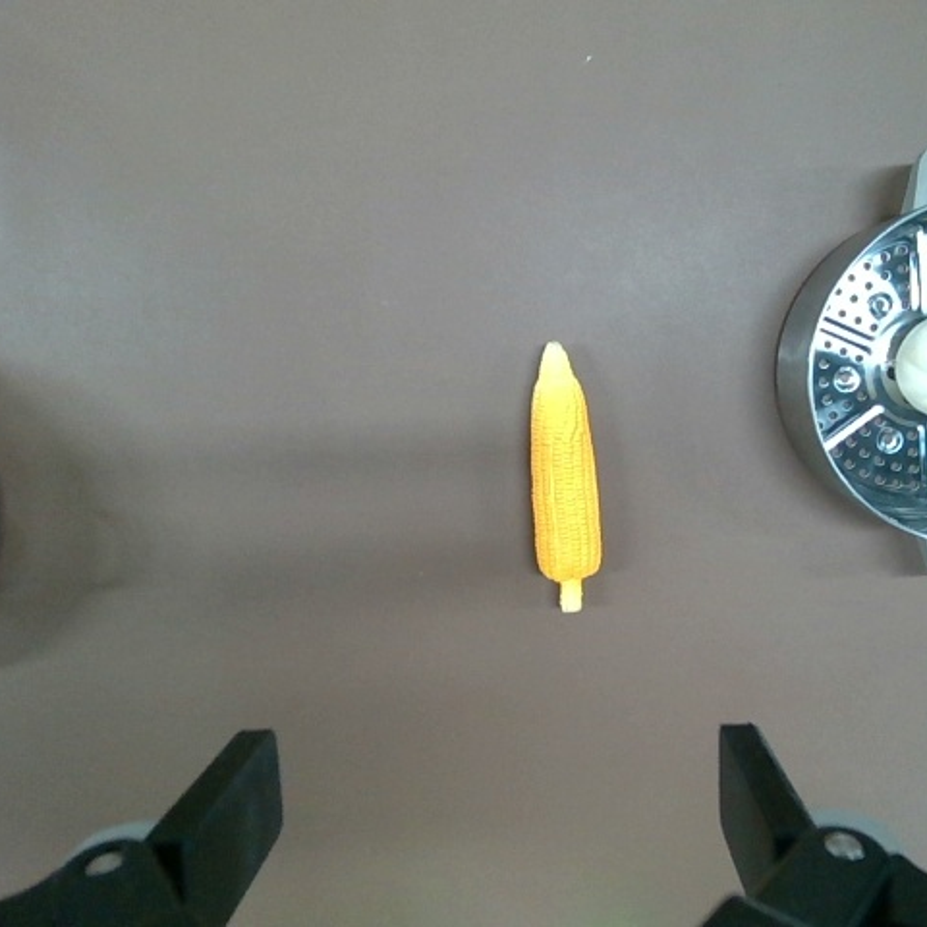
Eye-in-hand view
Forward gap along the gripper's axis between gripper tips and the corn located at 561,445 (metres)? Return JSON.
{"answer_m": 0.387}

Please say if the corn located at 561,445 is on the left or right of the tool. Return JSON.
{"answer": "right"}

